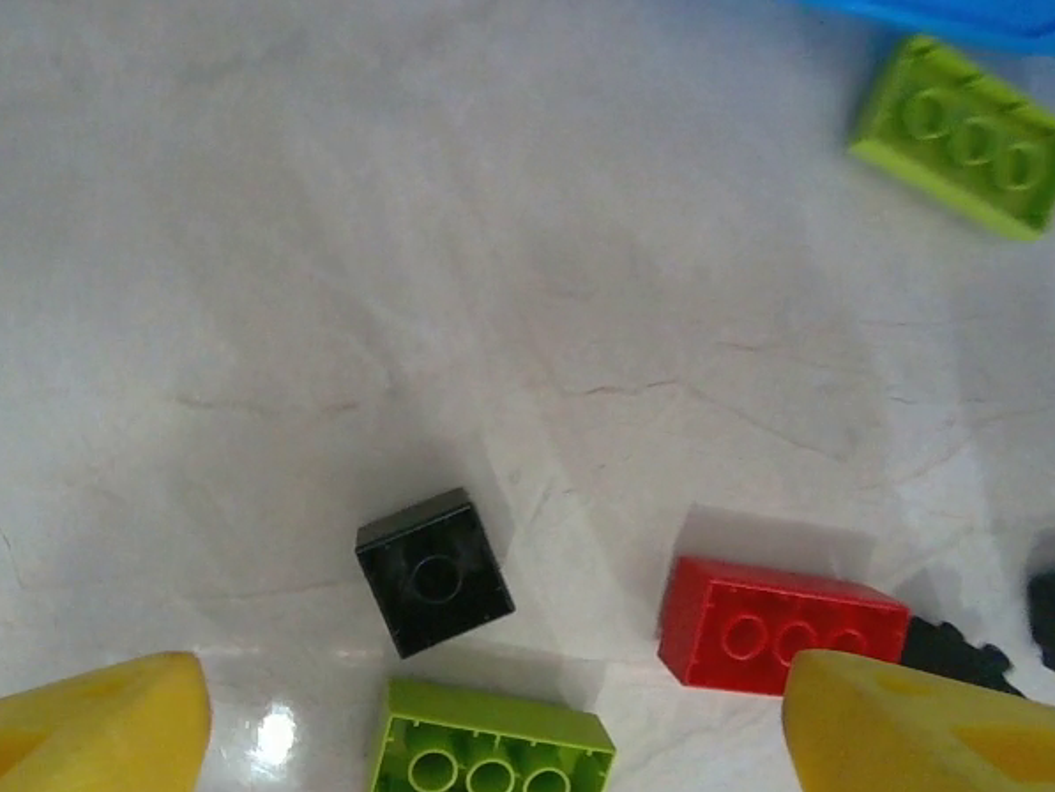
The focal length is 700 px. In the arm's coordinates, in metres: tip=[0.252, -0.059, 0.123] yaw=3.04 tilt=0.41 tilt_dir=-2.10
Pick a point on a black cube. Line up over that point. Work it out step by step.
Black cube: pixel (430, 564)
Going straight down, the gripper lands at: (432, 540)
Error right in the picture ≈ 0.000 m
Error up in the picture ≈ -0.007 m
Picture right, in the arm's axes = (cos(yaw), sin(yaw)) = (cos(3.04), sin(3.04)) = (-0.995, 0.101)
Picture up, in the arm's axes = (-sin(yaw), cos(yaw)) = (-0.101, -0.995)
Move = error right × picture right + error up × picture up = 0.000 × (-0.995, 0.101) + (-0.007) × (-0.101, -0.995) = (0.001, 0.007) m
Goal = tip + move = (0.252, -0.059) + (0.001, 0.007) = (0.253, -0.052) m
Distance to move = √(0.001² + 0.007²) = 0.007 m
Lined up to begin with (within 0.02 m)? 0.007 < 0.02, so yes
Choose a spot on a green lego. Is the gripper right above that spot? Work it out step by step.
Green lego: pixel (944, 124)
Going straight down, the gripper lands at: (432, 540)
Error right in the picture ≈ 0.144 m
Error up in the picture ≈ 0.110 m
Picture right, in the arm's axes = (cos(yaw), sin(yaw)) = (cos(3.04), sin(3.04)) = (-0.995, 0.101)
Picture up, in the arm's axes = (-sin(yaw), cos(yaw)) = (-0.101, -0.995)
Move = error right × picture right + error up × picture up = 0.144 × (-0.995, 0.101) + 0.110 × (-0.101, -0.995) = (-0.154, -0.095) m
Goal = tip + move = (0.252, -0.059) + (-0.154, -0.095) = (0.098, -0.154) m
Distance to move = √((-0.154)² + (-0.095)²) = 0.181 m
Lined up (within 0.02 m)? 0.181 ≥ 0.02, so no
